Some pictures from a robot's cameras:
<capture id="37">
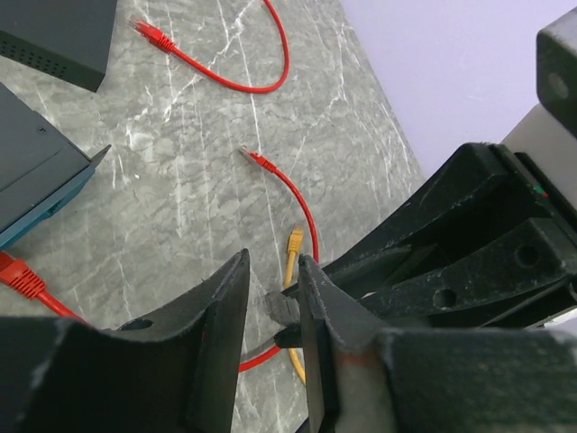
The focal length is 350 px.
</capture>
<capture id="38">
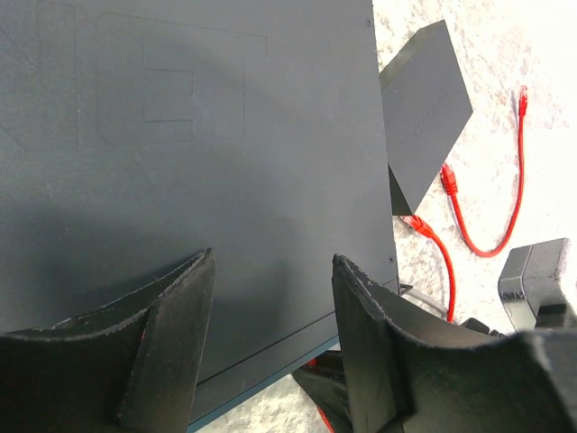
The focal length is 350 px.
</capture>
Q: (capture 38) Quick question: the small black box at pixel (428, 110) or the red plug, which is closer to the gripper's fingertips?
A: The small black box.
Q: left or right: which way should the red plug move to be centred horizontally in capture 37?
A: Right.
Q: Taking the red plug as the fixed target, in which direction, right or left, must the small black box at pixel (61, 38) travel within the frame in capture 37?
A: Right.
